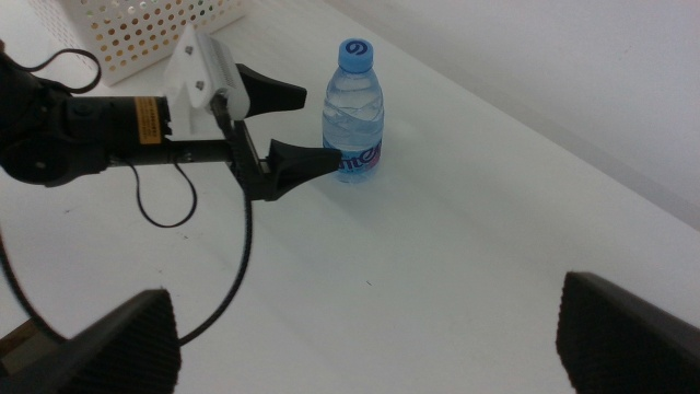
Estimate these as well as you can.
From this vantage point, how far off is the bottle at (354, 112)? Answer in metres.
Maybe 0.485 metres.
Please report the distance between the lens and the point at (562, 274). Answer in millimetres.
Its depth is about 525 millimetres.
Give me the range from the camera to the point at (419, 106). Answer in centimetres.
About 64.6 centimetres from the camera.
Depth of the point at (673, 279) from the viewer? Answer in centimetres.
52.6 centimetres from the camera.
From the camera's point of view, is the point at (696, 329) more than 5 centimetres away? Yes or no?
yes
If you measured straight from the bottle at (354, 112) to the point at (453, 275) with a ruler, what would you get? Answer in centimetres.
Roughly 19.7 centimetres.
